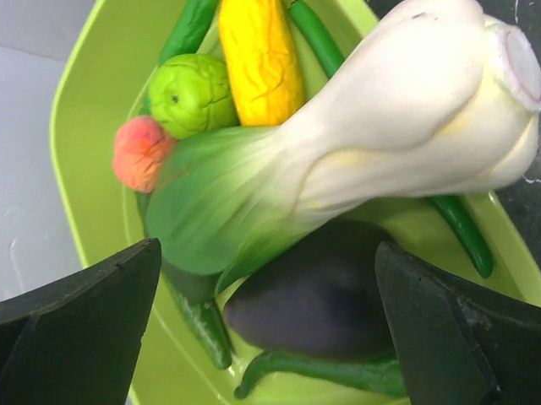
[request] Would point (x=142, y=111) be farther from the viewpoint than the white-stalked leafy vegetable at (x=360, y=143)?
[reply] yes
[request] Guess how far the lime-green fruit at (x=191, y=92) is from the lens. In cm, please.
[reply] ~25cm
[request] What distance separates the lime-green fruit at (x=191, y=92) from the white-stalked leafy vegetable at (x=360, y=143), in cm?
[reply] ~17cm
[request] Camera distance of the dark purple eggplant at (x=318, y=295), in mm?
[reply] ~186mm
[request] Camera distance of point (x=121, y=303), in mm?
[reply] ~112mm
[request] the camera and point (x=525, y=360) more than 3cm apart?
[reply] yes
